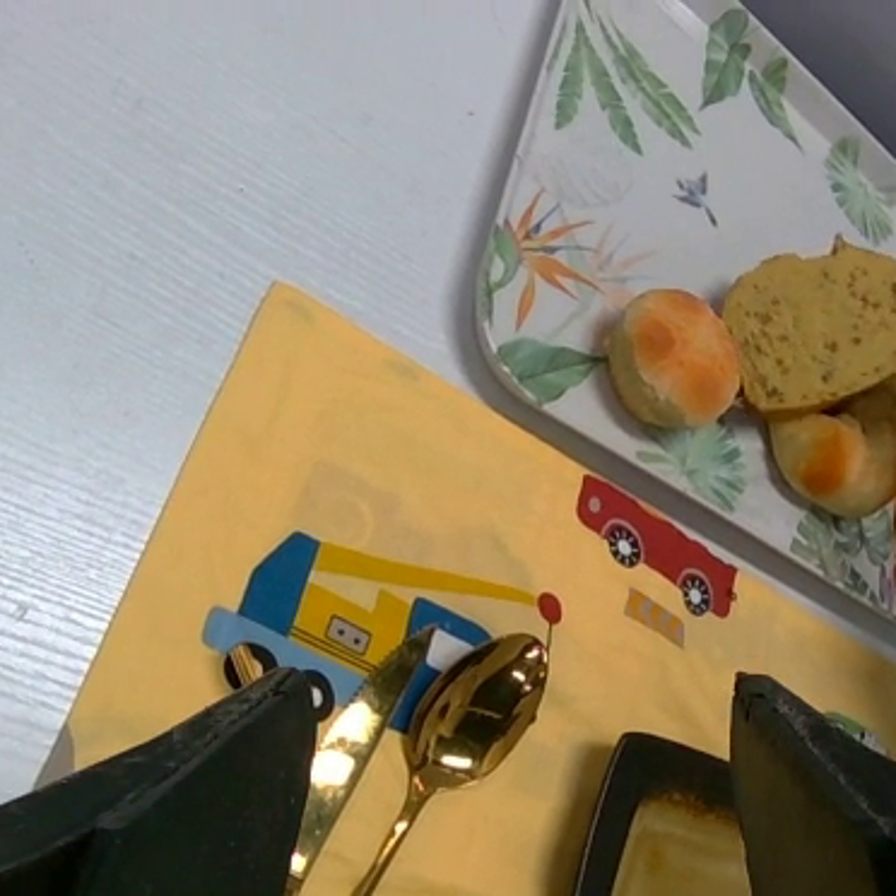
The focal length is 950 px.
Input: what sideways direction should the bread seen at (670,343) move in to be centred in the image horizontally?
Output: left
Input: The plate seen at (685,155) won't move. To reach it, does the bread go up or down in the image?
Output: up
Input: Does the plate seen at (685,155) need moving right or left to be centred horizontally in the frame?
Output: left
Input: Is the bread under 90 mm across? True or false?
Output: true
